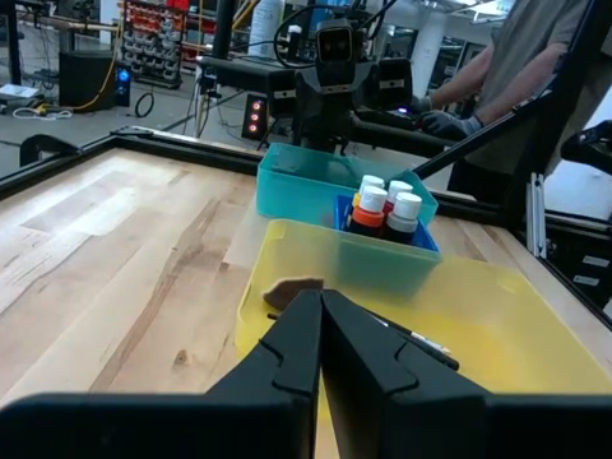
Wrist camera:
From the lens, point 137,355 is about 296 mm away.
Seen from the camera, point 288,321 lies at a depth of 83 mm.
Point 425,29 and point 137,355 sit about 5190 mm from each other.
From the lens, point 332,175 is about 729 mm away.
